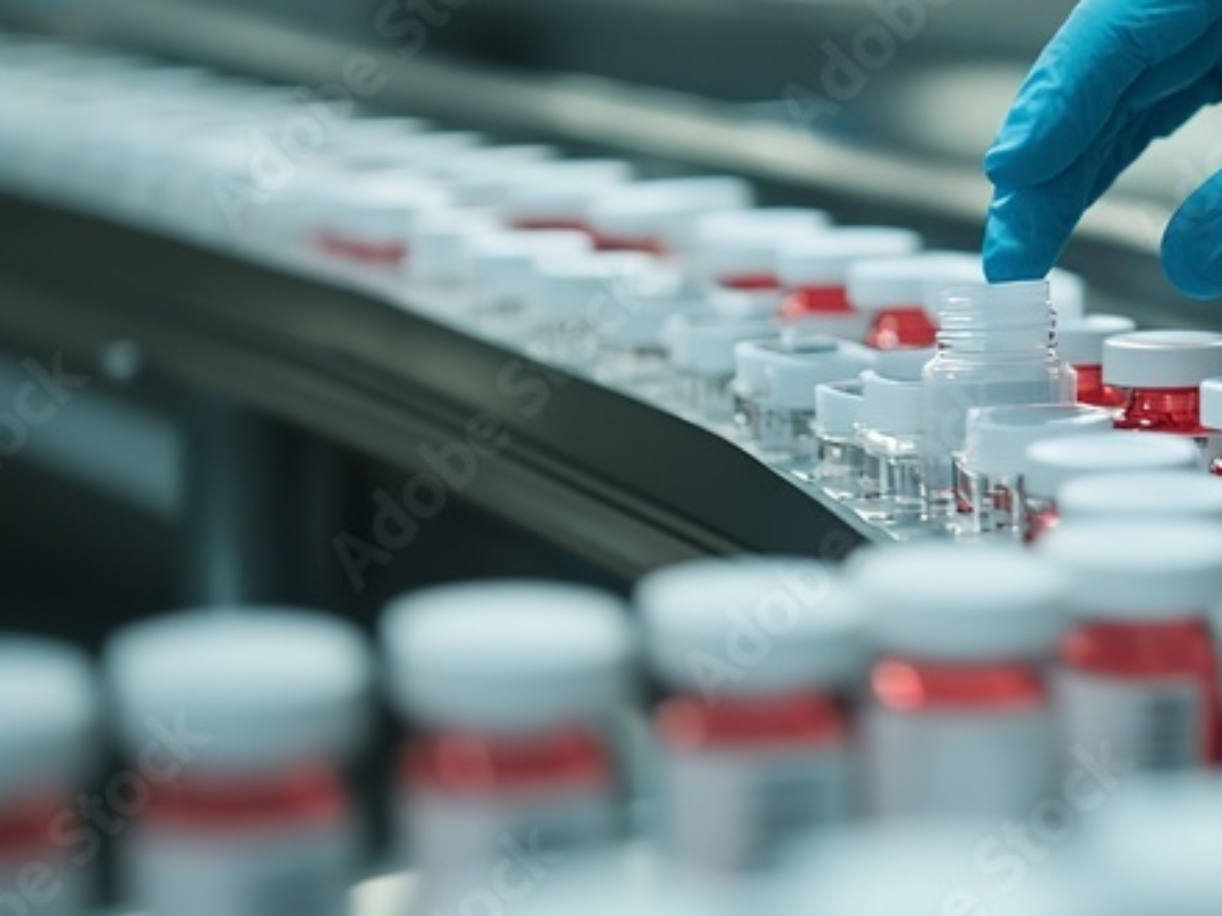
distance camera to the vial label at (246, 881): 40.4cm
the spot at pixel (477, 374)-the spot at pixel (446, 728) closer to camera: the spot at pixel (446, 728)
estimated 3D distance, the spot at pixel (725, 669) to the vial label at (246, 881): 6.9cm
